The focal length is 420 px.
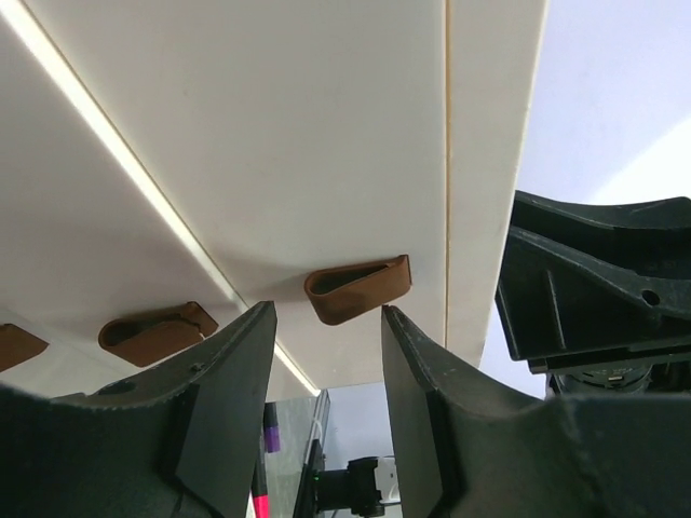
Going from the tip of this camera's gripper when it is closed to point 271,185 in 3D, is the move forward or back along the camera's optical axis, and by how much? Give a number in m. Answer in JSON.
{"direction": "back", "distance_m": 0.037}

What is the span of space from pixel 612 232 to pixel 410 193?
0.138m

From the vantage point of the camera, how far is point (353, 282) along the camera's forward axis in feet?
0.463

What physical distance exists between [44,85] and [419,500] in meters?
0.109

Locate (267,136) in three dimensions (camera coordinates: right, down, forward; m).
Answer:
(-0.018, -0.030, 0.100)

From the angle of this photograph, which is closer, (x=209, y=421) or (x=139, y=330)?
(x=209, y=421)

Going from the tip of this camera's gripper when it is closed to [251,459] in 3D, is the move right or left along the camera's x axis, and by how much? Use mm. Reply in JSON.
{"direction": "left", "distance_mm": 19}

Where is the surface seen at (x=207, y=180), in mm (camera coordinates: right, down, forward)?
(-35, -21, 110)

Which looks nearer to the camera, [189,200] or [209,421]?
[209,421]

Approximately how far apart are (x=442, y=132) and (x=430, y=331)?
109 millimetres

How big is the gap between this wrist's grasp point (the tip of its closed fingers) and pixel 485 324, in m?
0.079

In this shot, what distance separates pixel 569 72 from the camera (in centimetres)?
77.4

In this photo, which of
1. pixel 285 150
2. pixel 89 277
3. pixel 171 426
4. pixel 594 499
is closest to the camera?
pixel 594 499

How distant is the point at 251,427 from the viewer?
0.112 meters

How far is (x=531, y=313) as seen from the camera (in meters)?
0.199

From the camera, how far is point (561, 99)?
0.788 meters

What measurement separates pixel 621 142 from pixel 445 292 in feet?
2.783

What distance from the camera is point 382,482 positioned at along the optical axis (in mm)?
670

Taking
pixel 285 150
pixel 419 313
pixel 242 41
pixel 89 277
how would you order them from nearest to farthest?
pixel 242 41, pixel 285 150, pixel 89 277, pixel 419 313

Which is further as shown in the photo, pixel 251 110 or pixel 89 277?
pixel 89 277

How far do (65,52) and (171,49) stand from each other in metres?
0.020

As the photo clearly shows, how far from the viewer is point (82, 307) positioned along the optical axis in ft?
0.492

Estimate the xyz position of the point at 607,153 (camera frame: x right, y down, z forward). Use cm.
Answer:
(51.2, -21.0, 81.3)

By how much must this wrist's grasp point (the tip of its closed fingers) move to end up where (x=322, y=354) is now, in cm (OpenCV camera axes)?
(-0.5, 2.7, 5.4)

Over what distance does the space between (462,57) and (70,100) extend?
0.270 feet

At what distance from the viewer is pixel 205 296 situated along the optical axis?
0.149 metres

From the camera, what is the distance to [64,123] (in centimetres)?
9.1
